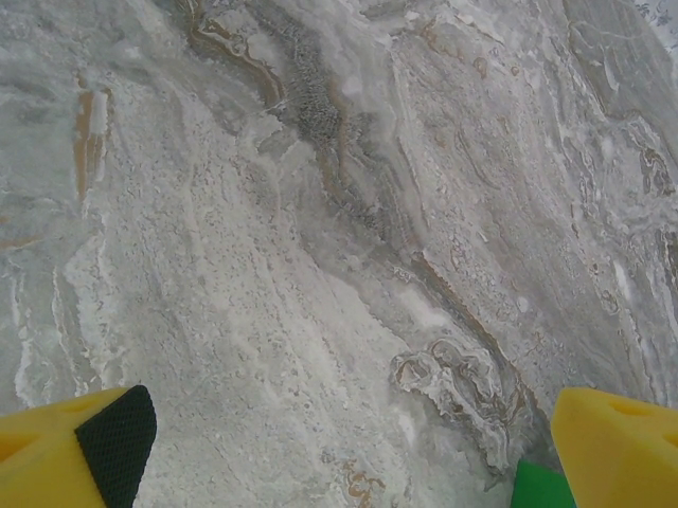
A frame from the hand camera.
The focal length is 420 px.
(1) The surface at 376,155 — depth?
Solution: 24.3 cm.
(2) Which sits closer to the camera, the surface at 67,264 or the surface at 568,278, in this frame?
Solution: The surface at 67,264.
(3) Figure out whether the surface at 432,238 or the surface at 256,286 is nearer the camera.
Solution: The surface at 256,286.
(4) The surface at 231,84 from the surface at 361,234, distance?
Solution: 10.3 cm.
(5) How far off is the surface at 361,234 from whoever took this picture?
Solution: 23.1 cm.
